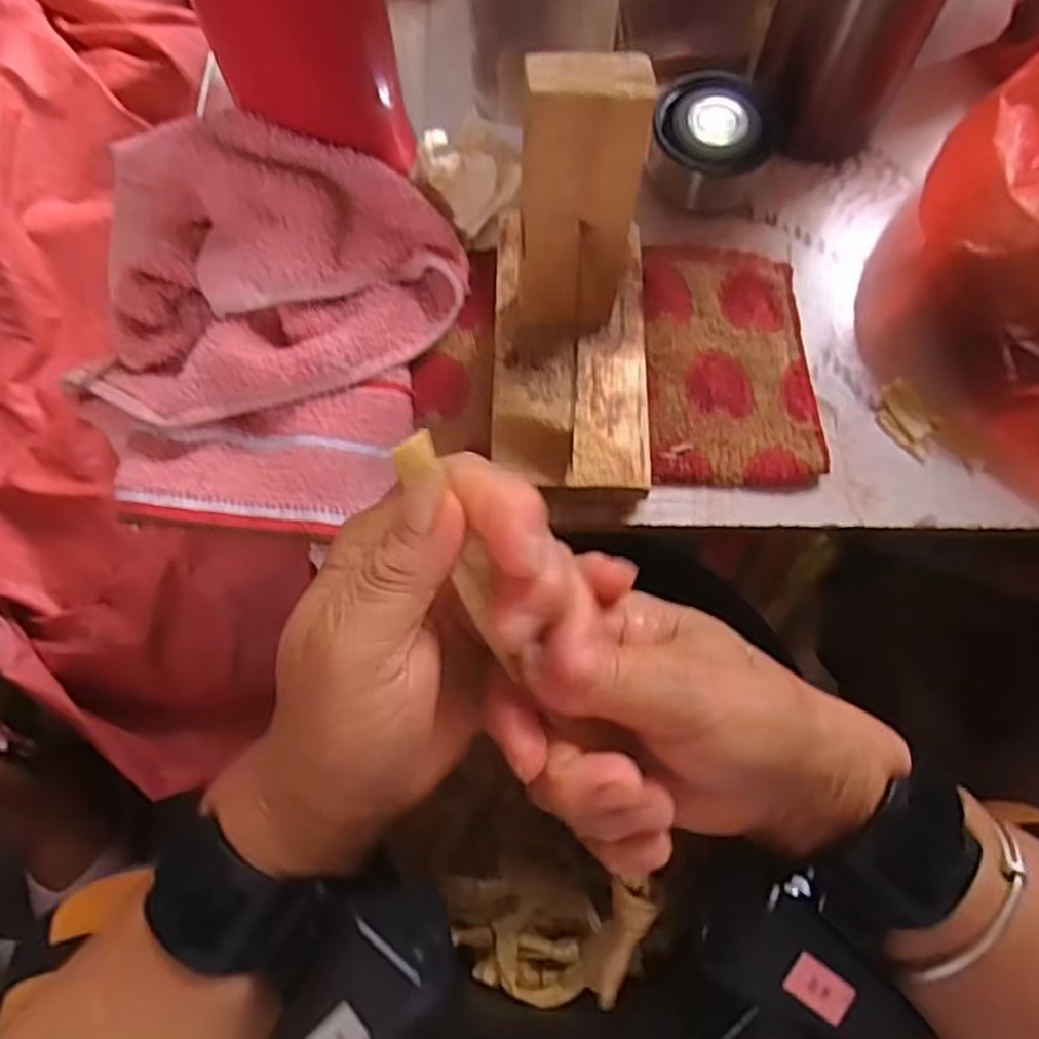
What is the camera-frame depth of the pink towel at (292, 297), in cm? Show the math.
Opposite edges: (240, 111), (240, 527)
Real size across the line of sight ≈ 19.5 cm
Size in pixels = 527 - 111 = 416 px
Focal length ≈ 740 px
Distance = focal length × real size / size in pixels = 740 × 19.5 / 416 = 34.7 cm
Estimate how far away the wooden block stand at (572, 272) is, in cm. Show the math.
Opposite edges: (577, 52), (569, 489)
Real size across the line of sight ≈ 17.3 cm
Size in pixels = √((577 - 569)² + (489 - 52)²) = 437 px
Distance = focal length × real size / size in pixels = 740 × 17.3 / 437 = 29.3 cm
